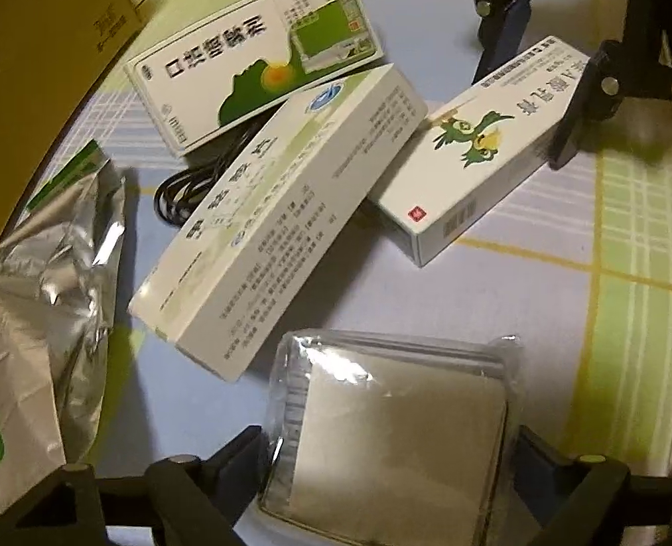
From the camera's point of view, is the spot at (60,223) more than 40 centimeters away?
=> No.
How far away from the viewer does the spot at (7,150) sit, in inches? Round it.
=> About 10 inches.
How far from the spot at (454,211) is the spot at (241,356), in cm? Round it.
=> About 9 centimeters.
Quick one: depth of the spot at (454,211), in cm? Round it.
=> About 18 centimeters.
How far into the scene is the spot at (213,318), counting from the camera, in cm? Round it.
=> About 14 centimeters.
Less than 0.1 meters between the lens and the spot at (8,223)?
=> No.
